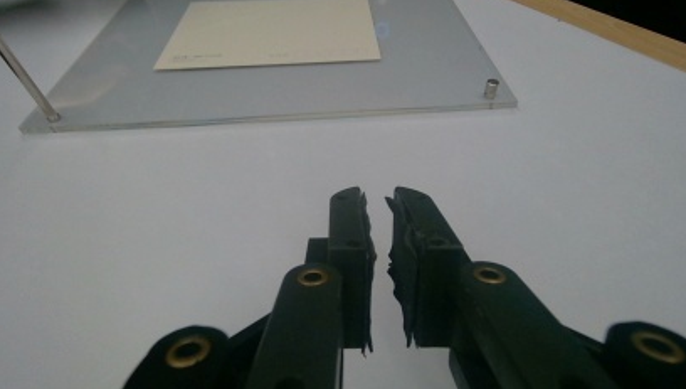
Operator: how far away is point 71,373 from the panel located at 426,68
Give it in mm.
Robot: roughly 282 mm
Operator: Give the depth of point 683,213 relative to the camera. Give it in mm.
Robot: roughly 194 mm
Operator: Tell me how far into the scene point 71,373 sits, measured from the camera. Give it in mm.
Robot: roughly 144 mm
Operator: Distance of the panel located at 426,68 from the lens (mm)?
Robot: roughly 287 mm
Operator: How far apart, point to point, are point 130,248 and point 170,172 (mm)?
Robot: roughly 52 mm
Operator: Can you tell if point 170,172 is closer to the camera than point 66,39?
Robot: yep
